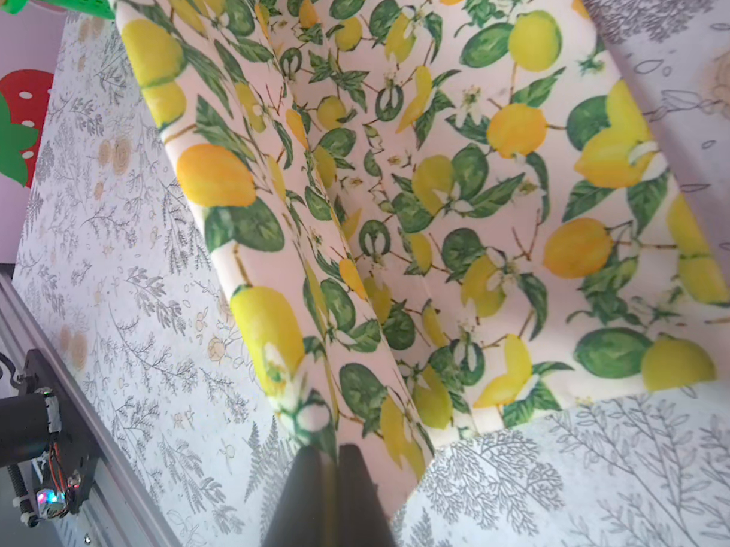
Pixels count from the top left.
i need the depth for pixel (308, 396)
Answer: 0.092 m
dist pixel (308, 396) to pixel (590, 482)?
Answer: 0.136 m
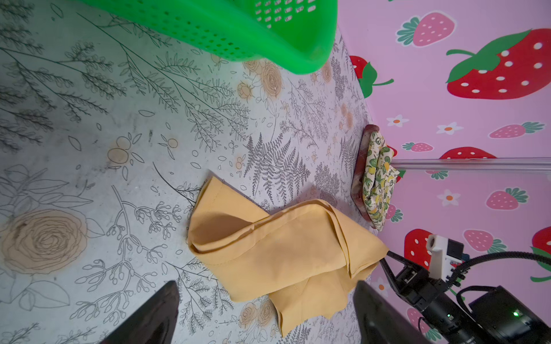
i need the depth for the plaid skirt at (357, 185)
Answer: 0.505 m
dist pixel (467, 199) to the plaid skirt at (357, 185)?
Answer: 0.514 m
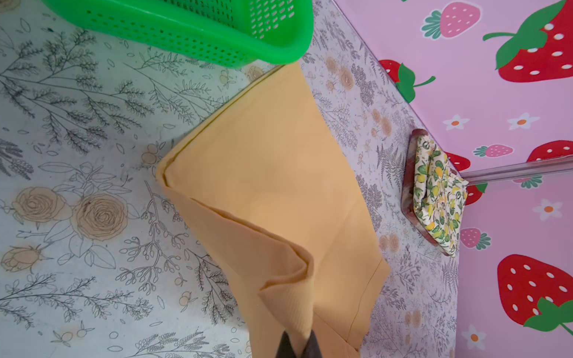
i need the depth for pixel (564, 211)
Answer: 0.636 m
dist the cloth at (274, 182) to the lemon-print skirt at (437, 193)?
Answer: 0.380 m
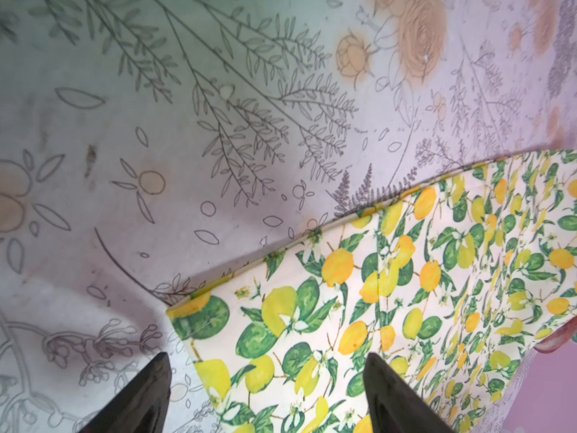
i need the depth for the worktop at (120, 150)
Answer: 0.076 m
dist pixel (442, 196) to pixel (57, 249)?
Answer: 0.222 m
